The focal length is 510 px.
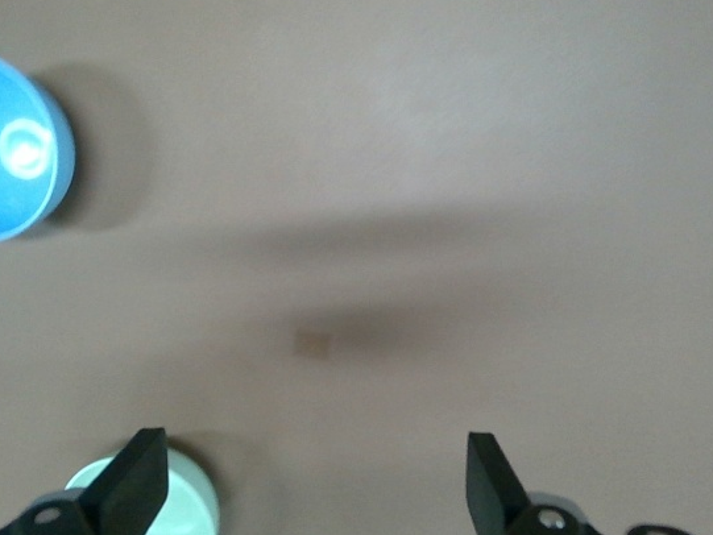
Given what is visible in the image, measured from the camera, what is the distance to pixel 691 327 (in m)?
0.396

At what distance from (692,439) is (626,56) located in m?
0.307

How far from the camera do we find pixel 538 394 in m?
0.418

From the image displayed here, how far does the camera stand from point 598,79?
36.6cm

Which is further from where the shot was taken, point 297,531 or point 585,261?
point 297,531

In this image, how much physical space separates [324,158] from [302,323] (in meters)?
0.135

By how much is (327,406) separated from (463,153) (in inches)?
9.30

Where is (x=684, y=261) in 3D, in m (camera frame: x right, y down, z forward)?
(0.250, -0.005, 0.386)

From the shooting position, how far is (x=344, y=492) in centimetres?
45.2

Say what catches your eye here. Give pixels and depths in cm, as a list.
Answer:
- green bowl [187, 518]: 45.1 cm

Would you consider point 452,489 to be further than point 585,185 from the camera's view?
Yes

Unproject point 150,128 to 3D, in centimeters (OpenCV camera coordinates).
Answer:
(-16.4, -11.1, 40.2)

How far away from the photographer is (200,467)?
460mm

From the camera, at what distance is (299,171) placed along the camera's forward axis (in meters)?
0.399

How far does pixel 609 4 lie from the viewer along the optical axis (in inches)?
13.98

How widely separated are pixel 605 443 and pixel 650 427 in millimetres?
37

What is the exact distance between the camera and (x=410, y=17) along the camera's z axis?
369 millimetres

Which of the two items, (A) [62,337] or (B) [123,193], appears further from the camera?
(A) [62,337]
